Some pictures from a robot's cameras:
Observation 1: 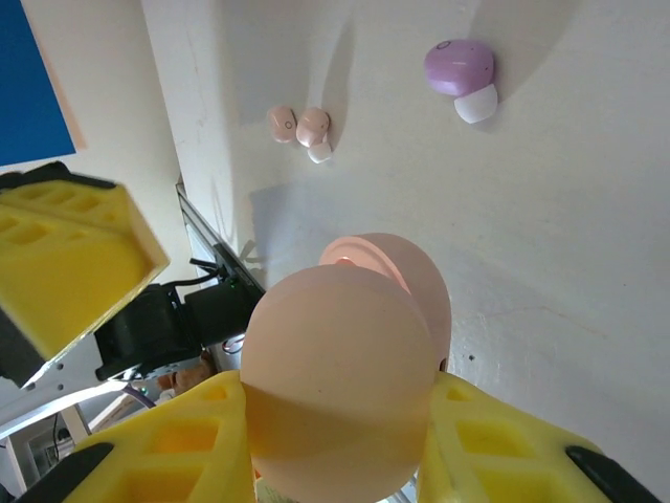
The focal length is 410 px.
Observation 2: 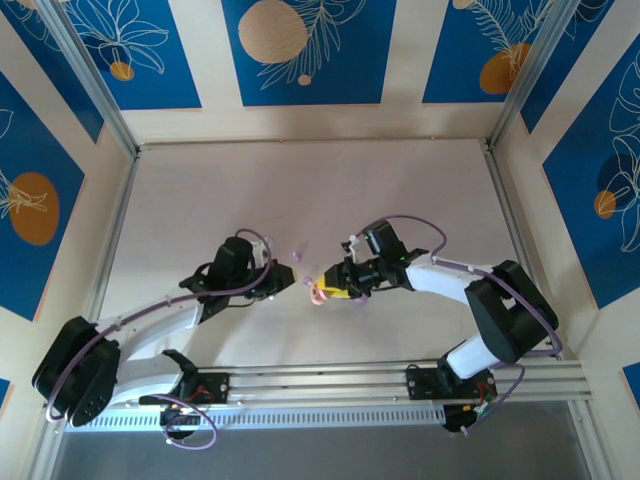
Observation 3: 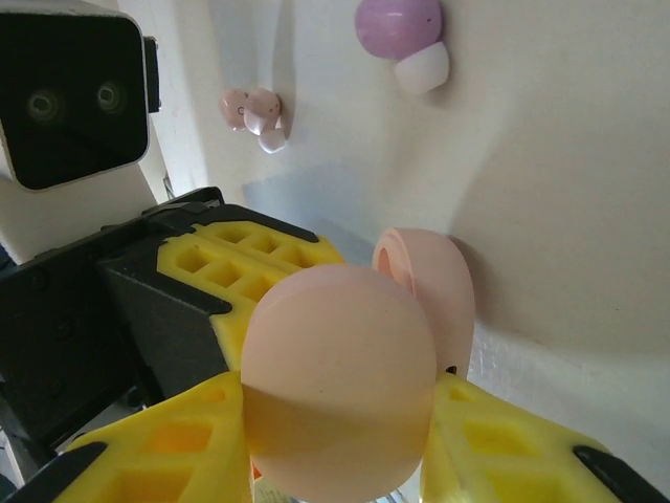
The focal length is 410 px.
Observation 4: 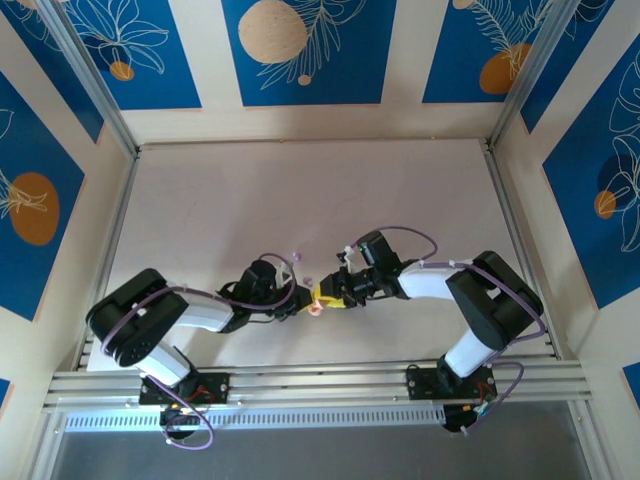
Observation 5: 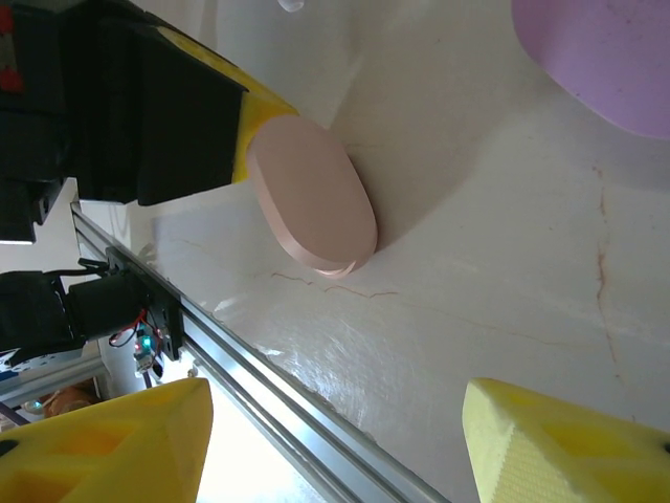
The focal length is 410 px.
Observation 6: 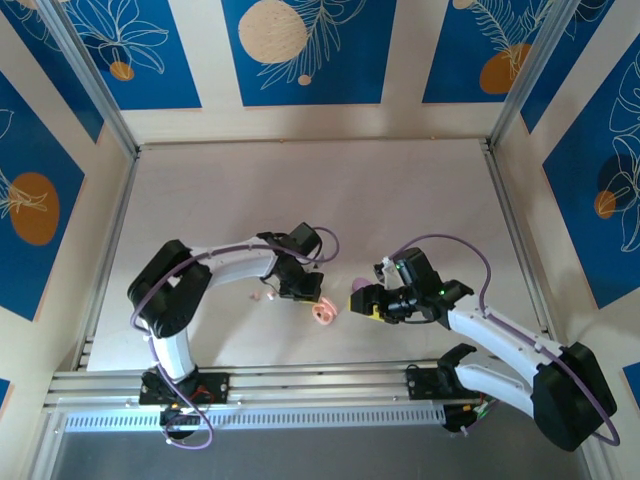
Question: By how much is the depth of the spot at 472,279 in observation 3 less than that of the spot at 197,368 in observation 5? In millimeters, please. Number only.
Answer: 268

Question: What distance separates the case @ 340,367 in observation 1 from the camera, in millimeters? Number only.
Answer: 77

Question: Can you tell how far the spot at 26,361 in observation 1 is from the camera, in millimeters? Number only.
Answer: 122

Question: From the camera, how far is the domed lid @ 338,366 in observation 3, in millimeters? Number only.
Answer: 77

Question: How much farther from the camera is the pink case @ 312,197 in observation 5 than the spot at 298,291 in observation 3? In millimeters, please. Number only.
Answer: 62

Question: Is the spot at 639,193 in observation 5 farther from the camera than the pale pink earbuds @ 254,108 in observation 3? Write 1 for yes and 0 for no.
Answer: 0

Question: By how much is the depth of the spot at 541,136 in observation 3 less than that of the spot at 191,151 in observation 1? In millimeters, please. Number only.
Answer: 436

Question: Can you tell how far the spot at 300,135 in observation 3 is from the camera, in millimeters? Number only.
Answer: 174

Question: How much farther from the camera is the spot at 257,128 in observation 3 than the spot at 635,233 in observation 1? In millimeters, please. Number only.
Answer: 81

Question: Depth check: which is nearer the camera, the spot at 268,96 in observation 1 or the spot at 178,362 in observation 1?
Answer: spot at 268,96 in observation 1

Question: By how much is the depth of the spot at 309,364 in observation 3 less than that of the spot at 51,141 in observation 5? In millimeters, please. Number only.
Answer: 34

